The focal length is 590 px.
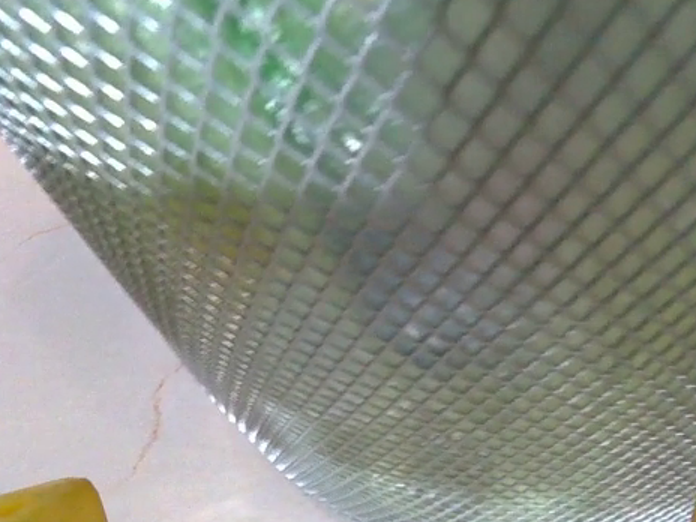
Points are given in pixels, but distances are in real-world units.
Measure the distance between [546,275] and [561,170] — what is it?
13 millimetres

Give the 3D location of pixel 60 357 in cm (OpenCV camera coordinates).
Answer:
(-10.9, 3.7, 22.9)

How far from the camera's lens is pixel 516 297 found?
0.210 feet

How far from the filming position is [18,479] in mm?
193

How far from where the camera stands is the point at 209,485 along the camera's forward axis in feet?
0.578

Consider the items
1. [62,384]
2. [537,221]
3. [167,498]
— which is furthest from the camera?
[62,384]

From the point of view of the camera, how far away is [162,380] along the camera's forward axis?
21.0cm

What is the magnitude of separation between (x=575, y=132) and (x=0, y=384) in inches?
9.36

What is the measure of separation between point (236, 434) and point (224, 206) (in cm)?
13.5

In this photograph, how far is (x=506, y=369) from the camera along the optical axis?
0.073 meters

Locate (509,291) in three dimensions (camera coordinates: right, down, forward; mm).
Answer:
(18, 3, 64)

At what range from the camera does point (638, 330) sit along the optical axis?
0.067 m

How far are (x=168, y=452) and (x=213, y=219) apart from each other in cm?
14.1

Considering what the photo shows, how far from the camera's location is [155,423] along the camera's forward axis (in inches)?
7.75

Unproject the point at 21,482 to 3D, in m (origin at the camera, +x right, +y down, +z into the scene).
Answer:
(-0.105, 0.071, 0.192)

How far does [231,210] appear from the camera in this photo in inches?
2.68

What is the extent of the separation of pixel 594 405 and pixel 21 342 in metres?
0.231

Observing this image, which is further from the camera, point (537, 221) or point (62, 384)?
point (62, 384)

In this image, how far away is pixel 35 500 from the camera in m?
0.083

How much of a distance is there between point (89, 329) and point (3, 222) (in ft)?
0.364

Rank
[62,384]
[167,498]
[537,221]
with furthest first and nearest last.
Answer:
[62,384] > [167,498] > [537,221]

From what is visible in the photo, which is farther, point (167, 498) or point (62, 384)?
point (62, 384)
